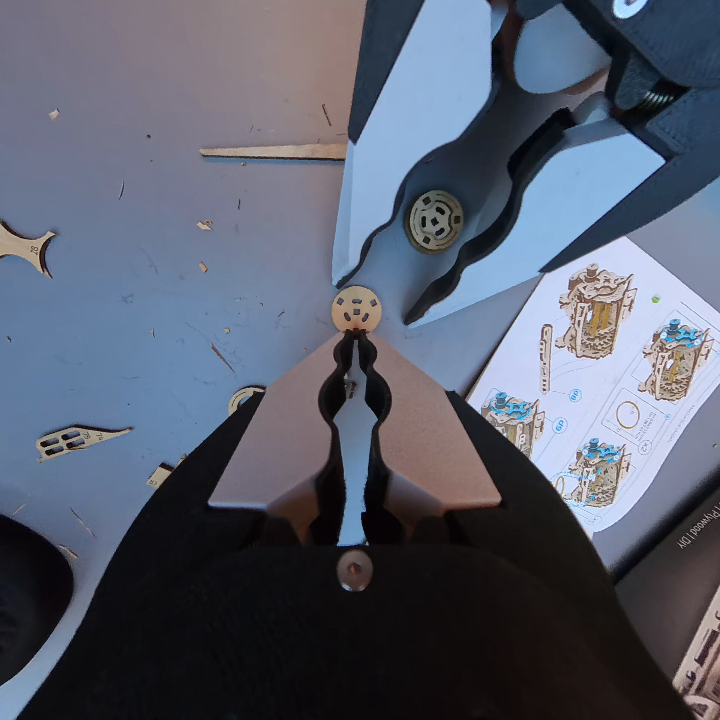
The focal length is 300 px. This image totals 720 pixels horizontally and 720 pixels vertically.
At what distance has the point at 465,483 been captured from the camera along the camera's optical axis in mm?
68

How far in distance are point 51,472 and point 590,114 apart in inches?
10.89

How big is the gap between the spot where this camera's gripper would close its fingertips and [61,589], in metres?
0.226

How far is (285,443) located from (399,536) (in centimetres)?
14.6

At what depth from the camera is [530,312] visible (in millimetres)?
166

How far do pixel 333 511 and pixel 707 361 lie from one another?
244 millimetres

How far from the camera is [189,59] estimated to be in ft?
0.409

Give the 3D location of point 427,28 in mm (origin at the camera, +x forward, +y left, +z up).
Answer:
(72, -16, 79)

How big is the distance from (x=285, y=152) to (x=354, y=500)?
18.9 centimetres

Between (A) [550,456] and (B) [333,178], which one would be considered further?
(A) [550,456]

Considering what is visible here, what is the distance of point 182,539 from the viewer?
0.058m

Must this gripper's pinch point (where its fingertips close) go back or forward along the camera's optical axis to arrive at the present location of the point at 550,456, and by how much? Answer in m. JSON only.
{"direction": "forward", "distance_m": 0.033}

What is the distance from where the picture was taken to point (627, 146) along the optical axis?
78mm

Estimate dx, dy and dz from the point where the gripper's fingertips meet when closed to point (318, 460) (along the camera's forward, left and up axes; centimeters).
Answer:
(-8.0, 0.9, -3.8)

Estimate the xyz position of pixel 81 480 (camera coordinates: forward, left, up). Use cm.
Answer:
(16.6, 15.3, -6.6)

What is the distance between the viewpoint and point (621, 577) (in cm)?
22.2

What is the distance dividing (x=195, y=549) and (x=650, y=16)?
5.38 inches

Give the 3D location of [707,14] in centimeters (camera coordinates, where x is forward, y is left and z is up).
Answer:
(5.8, -6.7, 6.6)

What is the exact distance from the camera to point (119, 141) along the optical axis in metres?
0.130

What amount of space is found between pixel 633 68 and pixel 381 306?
110mm

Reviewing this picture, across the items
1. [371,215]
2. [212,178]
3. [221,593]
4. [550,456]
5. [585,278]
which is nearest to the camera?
[221,593]

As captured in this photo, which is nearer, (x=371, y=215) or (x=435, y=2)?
(x=435, y=2)

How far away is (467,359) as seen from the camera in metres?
0.170

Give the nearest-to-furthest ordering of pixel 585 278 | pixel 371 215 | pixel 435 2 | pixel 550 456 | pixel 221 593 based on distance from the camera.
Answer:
1. pixel 221 593
2. pixel 435 2
3. pixel 371 215
4. pixel 585 278
5. pixel 550 456

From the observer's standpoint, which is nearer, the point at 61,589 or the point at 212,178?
the point at 212,178

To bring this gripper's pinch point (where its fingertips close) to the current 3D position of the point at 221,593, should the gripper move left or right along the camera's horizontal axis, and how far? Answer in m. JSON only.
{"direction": "left", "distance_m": 0.020}

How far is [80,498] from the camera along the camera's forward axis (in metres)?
0.169
